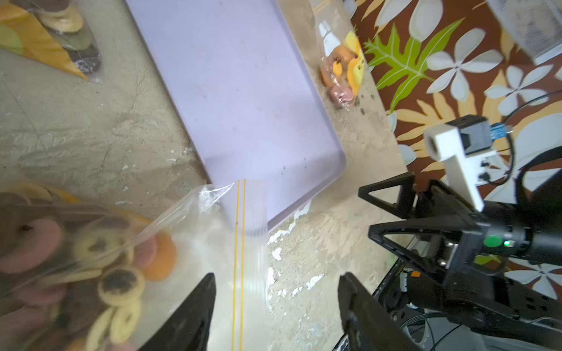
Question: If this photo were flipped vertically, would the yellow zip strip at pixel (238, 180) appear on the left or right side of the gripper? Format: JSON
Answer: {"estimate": "left"}

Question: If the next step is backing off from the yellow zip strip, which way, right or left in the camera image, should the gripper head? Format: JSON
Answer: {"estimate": "right"}

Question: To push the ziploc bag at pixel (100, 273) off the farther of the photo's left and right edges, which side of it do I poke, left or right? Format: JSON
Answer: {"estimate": "left"}

